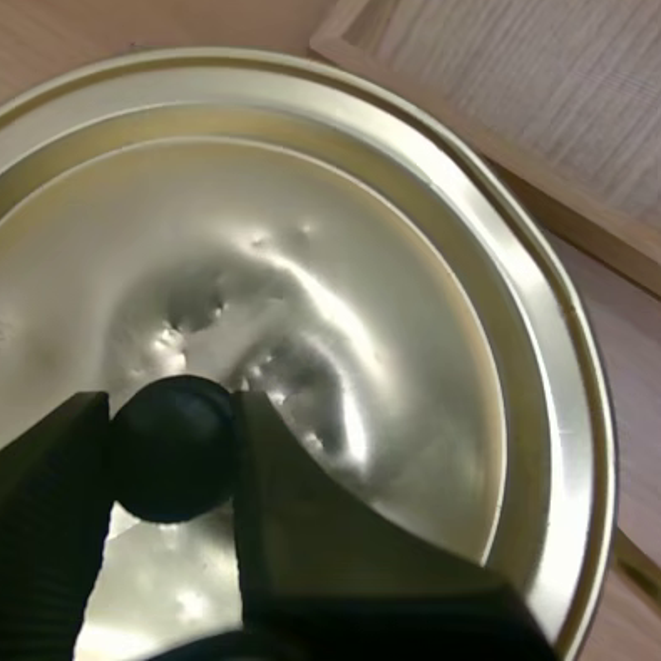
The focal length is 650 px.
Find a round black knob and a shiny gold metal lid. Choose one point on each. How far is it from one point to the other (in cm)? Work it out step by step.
Round black knob: at (174, 457), depth ≈ 11.9 cm
Shiny gold metal lid: at (246, 261), depth ≈ 14.5 cm
Difference in the image plane ≈ 3.8 cm
Depth difference = 14.5 - 11.9 = 2.6 cm
Straight-line distance = sqrt(difference in the image plane^2 + depth difference^2) = sqrt(3.8^2 + 2.6^2) = 4.6 cm
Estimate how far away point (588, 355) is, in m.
0.137
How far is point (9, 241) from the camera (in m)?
0.149
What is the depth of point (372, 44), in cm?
21.9
